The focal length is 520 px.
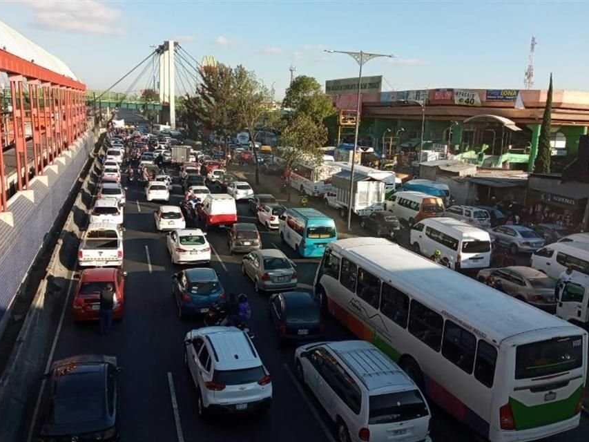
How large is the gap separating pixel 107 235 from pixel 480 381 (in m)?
15.5

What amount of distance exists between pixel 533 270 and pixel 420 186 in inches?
734

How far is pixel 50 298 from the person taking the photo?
1629cm

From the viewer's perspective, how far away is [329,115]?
72.2 meters

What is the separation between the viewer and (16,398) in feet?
34.4

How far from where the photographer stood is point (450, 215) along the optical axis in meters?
31.4

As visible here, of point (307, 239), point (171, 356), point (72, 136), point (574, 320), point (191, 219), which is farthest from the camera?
point (72, 136)

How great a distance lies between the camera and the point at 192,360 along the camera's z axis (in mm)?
11903

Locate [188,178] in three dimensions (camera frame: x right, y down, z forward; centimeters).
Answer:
(-816, -328, 3977)

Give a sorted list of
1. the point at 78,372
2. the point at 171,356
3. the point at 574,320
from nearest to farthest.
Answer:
1. the point at 78,372
2. the point at 171,356
3. the point at 574,320

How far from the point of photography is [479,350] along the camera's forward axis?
10089 millimetres

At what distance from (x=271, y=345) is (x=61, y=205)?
20.6 meters

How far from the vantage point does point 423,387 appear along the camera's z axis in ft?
38.6

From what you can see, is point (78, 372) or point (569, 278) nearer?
point (78, 372)

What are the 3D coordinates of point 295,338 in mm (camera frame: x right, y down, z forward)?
(35, 3236, 14318)

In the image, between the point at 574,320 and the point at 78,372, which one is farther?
the point at 574,320

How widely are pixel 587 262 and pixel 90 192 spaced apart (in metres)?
32.6

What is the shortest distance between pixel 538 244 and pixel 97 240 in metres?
21.0

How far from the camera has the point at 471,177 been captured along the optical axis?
128 feet

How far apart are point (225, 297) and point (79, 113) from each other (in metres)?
54.8

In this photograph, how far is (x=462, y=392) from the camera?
1045 centimetres

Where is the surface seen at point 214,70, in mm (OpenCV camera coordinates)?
(-9114, -17155, 58624)

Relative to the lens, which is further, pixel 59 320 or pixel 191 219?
pixel 191 219
